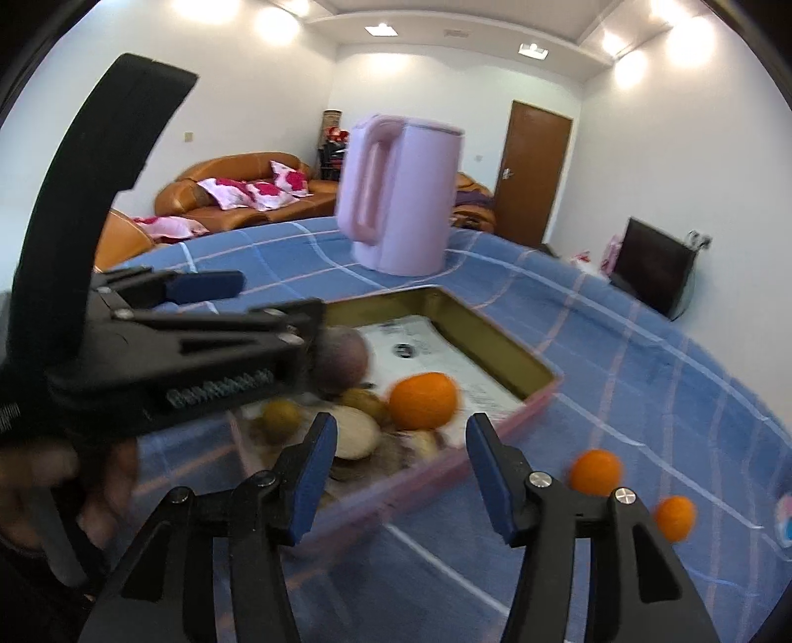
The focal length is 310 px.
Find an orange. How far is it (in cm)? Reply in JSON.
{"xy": [424, 400], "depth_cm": 17.0}
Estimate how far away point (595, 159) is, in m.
2.385
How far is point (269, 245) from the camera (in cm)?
38.1
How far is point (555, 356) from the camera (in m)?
0.294
